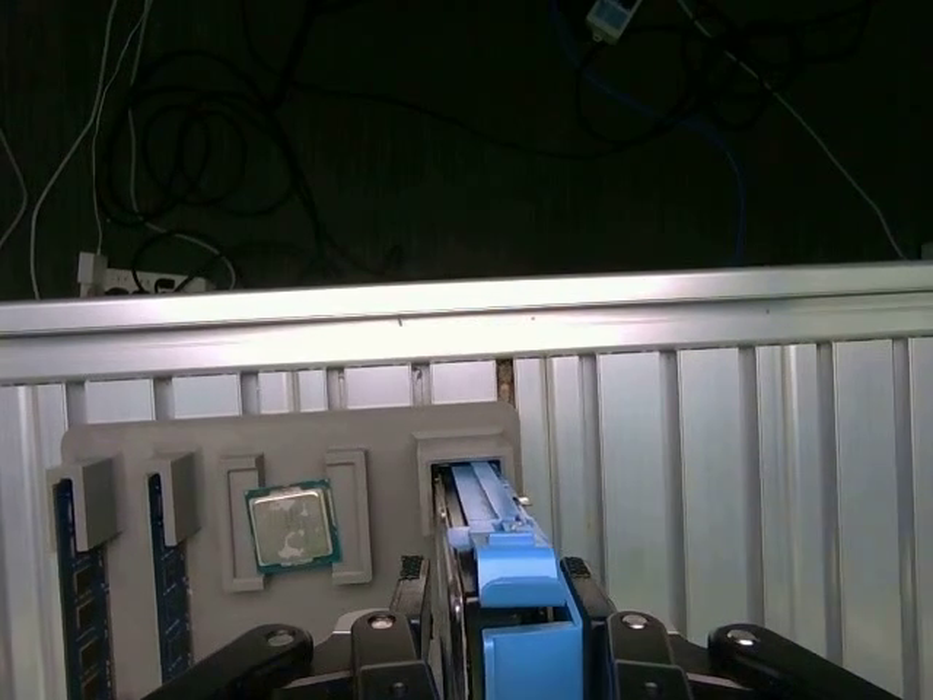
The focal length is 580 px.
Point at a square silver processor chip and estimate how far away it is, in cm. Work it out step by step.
Position in the image: (289, 518)
Edge pixels: (287, 487), (294, 566)
Span in pixels = √((294 - 287)² + (566 - 487)²) = 79 px
Real span ≈ 3.6 cm
Depth = focal length × real span / span in pixels = 580 × 3.6 / 79 = 26.4 cm
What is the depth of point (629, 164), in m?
1.115
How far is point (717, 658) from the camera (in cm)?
10.3
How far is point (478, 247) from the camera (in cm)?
110.2
